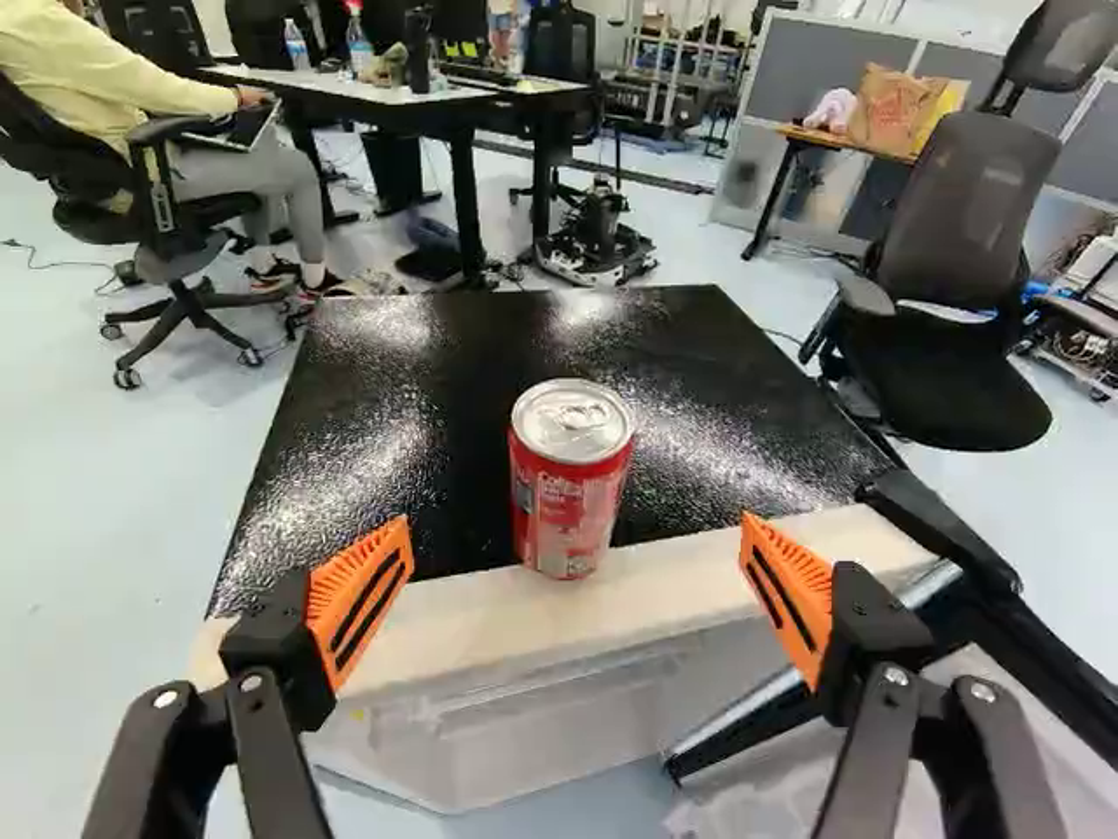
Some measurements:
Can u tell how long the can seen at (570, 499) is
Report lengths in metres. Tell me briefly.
It's about 0.11 m long.
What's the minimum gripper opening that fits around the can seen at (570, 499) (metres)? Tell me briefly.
Maybe 0.05 m.
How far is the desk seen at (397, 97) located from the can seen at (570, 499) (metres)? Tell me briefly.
That's roughly 1.78 m.
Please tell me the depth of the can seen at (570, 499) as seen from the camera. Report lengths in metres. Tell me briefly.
The camera is 0.19 m from the can seen at (570, 499).
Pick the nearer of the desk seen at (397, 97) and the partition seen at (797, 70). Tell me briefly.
It looks like the desk is nearer.
